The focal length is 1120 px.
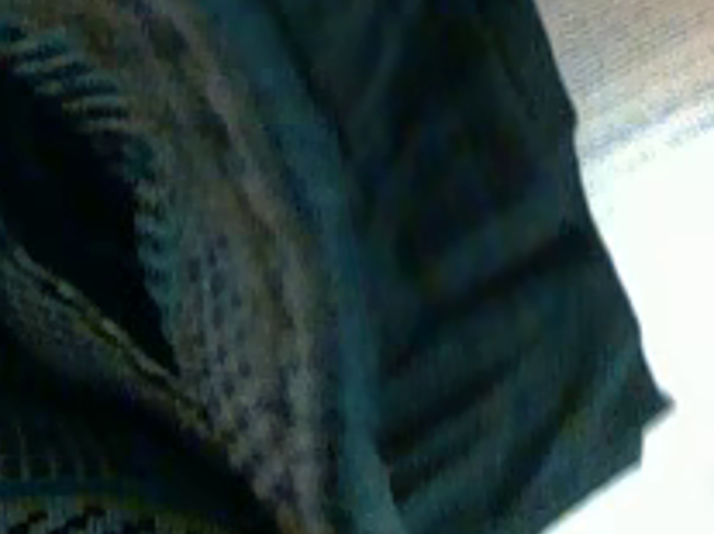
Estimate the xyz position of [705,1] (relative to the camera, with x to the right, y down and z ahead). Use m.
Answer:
(0.106, -0.080, 0.343)

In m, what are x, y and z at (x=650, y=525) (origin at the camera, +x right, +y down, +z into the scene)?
(0.093, 0.083, 0.355)

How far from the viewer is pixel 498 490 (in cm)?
32.3

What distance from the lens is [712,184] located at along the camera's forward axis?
0.351 m

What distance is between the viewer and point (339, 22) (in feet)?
0.921

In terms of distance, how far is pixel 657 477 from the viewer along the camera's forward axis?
0.355m

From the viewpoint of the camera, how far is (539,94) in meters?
0.316

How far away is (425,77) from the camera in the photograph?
0.297m

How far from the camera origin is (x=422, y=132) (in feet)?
0.978

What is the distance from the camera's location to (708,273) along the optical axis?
355 millimetres

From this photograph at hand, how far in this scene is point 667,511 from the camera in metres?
0.358

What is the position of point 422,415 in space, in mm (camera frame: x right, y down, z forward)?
(18, 41, 307)
